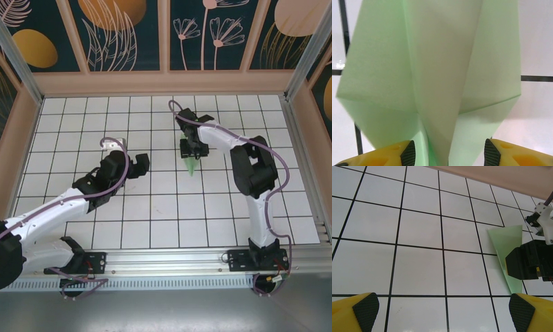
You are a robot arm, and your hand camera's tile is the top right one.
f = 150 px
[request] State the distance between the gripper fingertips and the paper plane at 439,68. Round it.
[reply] 5 cm
